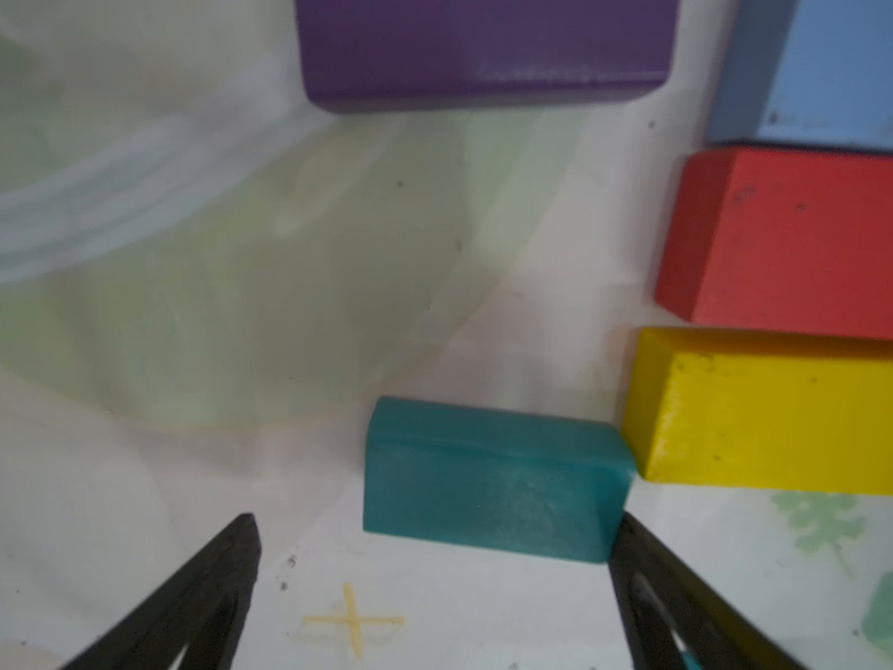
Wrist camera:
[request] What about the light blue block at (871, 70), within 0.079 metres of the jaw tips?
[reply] no
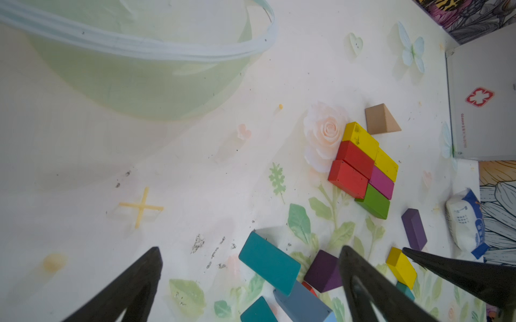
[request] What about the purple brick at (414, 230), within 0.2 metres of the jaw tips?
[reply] no
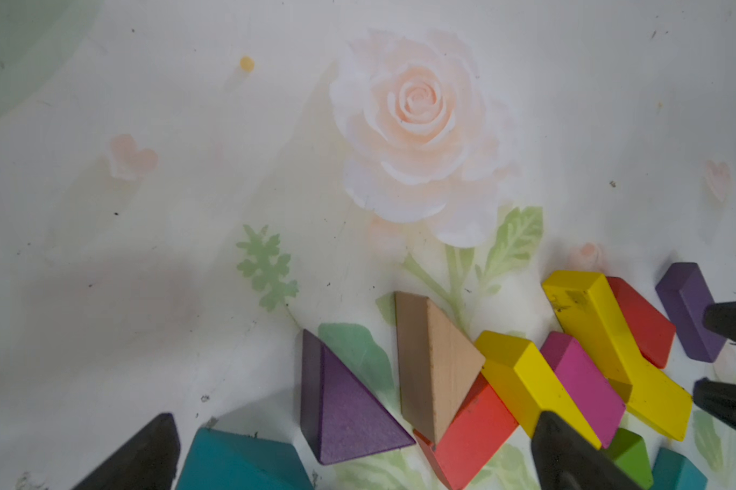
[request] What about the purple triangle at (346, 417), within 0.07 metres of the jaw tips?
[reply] yes
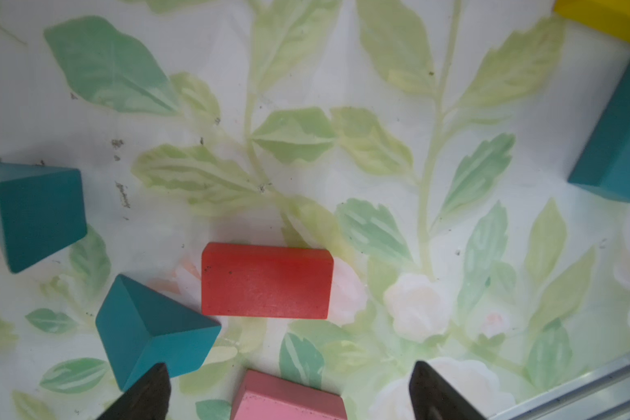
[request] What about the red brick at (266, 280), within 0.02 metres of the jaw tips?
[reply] no
